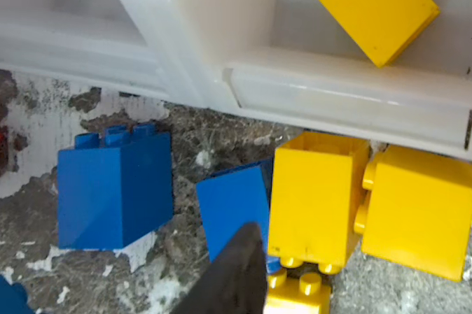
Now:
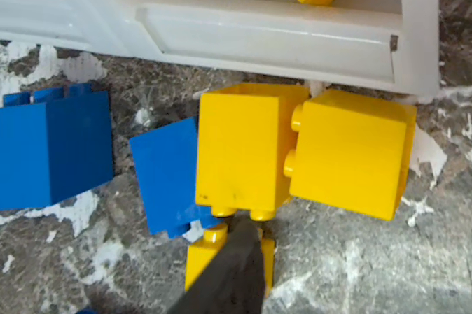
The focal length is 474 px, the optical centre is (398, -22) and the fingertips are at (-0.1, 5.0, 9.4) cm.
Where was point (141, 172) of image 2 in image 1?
[206, 216]
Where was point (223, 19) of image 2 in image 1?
[305, 82]
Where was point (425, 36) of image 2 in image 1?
out of view
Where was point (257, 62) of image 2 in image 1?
[330, 122]
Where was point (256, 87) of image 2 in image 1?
[319, 139]
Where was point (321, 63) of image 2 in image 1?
[394, 127]
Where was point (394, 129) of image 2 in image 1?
[466, 195]
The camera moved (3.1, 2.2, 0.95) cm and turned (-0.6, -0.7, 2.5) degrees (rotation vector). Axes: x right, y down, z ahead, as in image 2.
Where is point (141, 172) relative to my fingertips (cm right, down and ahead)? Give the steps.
Same point in image 1: (206, 216)
Lens distortion: small
Without the rotation = (206, 216) rotated by (0.6, 0.7, -2.5) degrees = (224, 217)
Disparity in x = 224 - 141 = 83 px
Pixels from centre = 224 - 398 = -174 px
Depth = (focal length × move right - pixels from centre × move ahead) / disparity = (474 × 3.1 - (-174) × 0.95) / 83 = (1469.4 - (-165.3)) / 83 = 1634.7 / 83 = 19.7 cm
Right of the camera ≈ -10.7 cm
Down from the camera ≈ 7.6 cm
From the fingertips = (right, down, depth) - fingertips = (-10.7, 7.6, 19.7) - (-0.1, 5.0, 9.4) = (-10.6, 2.6, 10.3) cm
Would closing now pinch that exact spot? no
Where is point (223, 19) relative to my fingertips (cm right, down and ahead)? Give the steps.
Same point in image 1: (305, 82)
Lens distortion: small
Without the rotation = (305, 82) rotated by (0.6, 0.7, -2.5) degrees = (316, 80)
Disparity in x = 316 - 223 = 93 px
Pixels from centre = 316 - 398 = -82 px
Depth = (focal length × move right - pixels from centre × move ahead) / disparity = (474 × 3.1 - (-82) × 0.95) / 93 = (1469.4 - (-77.9)) / 93 = 1547.3 / 93 = 16.6 cm
Right of the camera = (x - centre x) × depth / focal length = (223 - 398) × 16.6 / 474 = -6.1 cm
Down from the camera = (y - centre y) × depth / focal length = (19 - (-22)) × 16.6 / 474 = 1.4 cm
From the fingertips = (right, down, depth) - fingertips = (-6.1, 1.4, 16.6) - (-0.1, 5.0, 9.4) = (-6.0, -3.6, 7.2) cm
Would closing now pinch that exact spot? no
